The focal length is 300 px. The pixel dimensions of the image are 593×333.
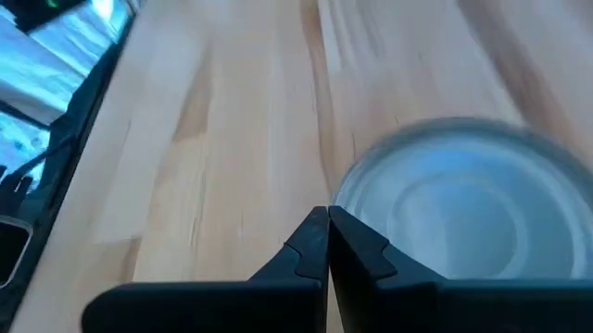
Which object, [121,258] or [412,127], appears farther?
[121,258]

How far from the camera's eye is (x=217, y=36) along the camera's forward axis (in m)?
0.282

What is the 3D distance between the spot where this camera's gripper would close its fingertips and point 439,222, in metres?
0.051

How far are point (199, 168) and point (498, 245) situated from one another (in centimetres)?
17.2

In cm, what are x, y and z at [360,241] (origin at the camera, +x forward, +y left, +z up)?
(7.6, -1.5, -1.9)

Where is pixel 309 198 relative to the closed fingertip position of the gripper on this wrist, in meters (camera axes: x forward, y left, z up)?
(0.051, 0.007, 0.002)

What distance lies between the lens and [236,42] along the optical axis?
0.264m

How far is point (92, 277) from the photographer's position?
189 mm

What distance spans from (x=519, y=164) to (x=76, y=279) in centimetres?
25.9

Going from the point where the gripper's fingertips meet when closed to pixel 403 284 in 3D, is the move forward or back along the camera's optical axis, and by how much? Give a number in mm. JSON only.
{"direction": "back", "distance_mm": 52}

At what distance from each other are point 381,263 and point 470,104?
123 millimetres

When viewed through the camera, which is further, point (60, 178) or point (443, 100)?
point (60, 178)

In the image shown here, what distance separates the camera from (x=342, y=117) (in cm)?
17.8

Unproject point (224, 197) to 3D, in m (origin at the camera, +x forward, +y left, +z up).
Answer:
(0.182, 0.047, -0.019)

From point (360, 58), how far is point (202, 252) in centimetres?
15.4

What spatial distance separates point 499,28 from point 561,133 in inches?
2.95

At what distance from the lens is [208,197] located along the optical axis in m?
0.187

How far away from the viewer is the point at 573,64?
0.468 ft

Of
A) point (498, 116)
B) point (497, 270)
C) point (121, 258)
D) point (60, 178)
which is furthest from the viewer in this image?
point (60, 178)

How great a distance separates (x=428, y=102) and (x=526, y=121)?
4.5 cm

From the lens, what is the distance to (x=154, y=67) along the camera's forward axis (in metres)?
0.298

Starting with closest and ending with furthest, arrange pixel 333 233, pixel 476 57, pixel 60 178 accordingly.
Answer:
pixel 333 233, pixel 476 57, pixel 60 178

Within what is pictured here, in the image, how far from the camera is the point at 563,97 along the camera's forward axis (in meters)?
0.137

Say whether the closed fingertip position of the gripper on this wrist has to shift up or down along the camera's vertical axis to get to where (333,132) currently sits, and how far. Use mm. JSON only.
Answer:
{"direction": "up", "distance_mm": 38}

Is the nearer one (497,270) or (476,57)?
(497,270)

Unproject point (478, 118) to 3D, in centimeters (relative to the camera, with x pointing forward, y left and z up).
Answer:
(14.7, -8.6, 2.4)

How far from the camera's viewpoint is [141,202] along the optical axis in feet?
0.679
